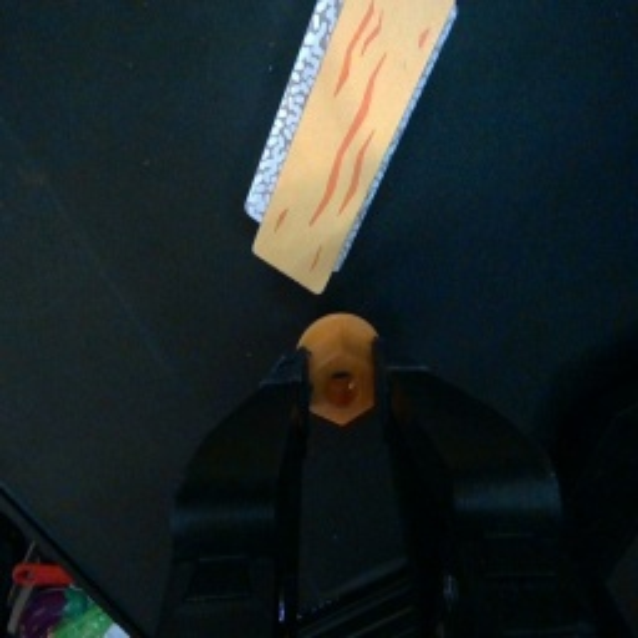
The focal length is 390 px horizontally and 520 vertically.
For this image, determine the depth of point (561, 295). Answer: 0.158 m.
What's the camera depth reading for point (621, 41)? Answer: 0.128 m.
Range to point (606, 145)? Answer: 0.139 m.
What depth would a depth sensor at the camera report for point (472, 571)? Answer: 0.069 m.
